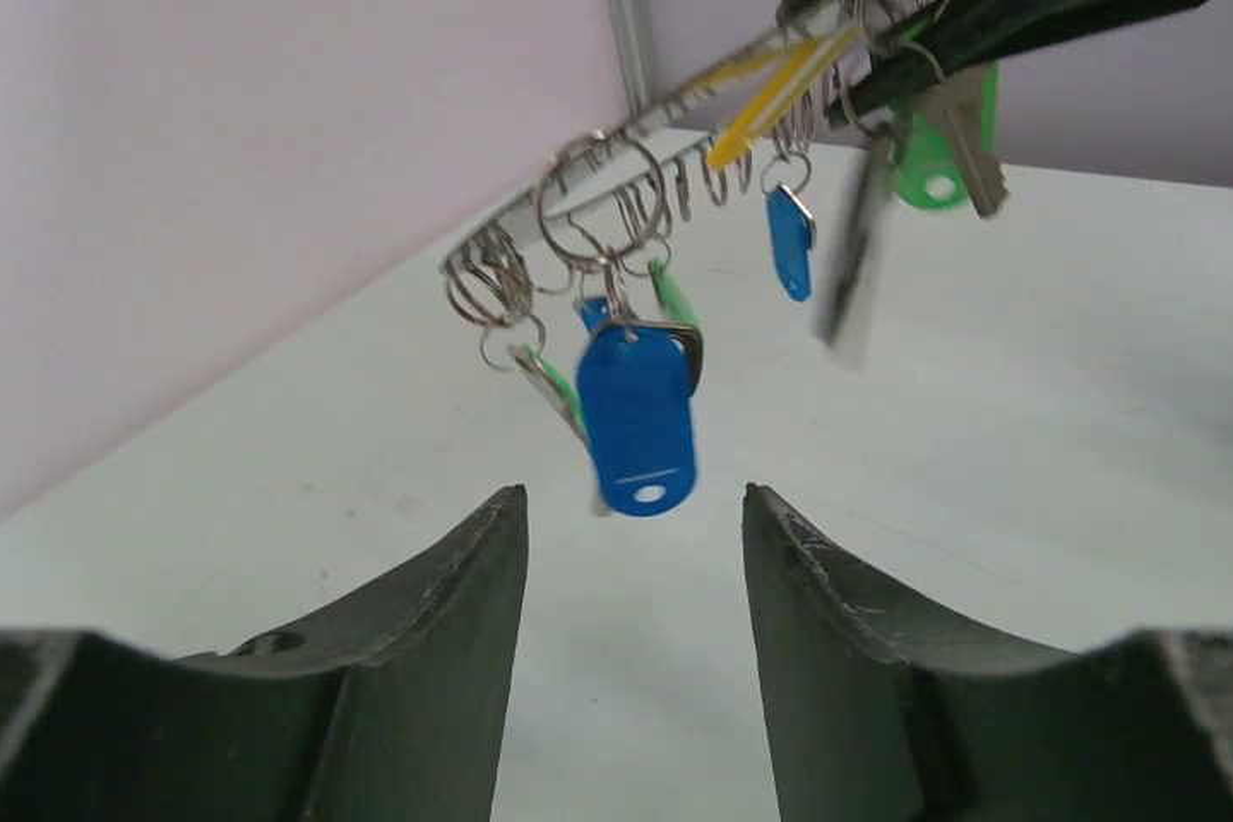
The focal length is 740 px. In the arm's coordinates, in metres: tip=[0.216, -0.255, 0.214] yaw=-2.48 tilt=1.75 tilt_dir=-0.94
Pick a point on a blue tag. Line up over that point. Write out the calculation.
Blue tag: pixel (631, 363)
Spot straight below the gripper: (636, 506)
Gap right in the image ≈ 0.003 m
Gap up in the image ≈ 0.013 m
Image right, in the arm's axes = (cos(yaw), sin(yaw)) = (cos(-2.48), sin(-2.48)) = (-0.789, -0.614)
Image up, in the arm's axes = (-sin(yaw), cos(yaw)) = (0.614, -0.789)
Move = gap right * image right + gap up * image up = 0.003 * (-0.789, -0.614) + 0.013 * (0.614, -0.789) = (0.006, -0.012) m
New position = tip + move = (0.216, -0.255) + (0.006, -0.012) = (0.222, -0.267) m
Distance to move = sqrt(0.006^2 + (-0.012)^2) = 0.013 m
Already lined up (within 0.02 m)? 0.013 < 0.02, so yes
